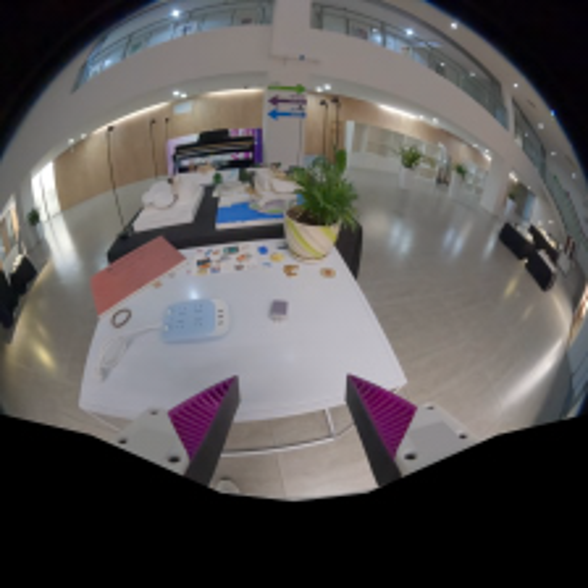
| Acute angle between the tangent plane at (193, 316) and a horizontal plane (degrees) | 4 |
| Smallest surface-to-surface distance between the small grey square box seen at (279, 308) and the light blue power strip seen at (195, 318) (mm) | 108 |
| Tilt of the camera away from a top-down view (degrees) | 46 |
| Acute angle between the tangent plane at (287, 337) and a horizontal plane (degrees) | 0 |
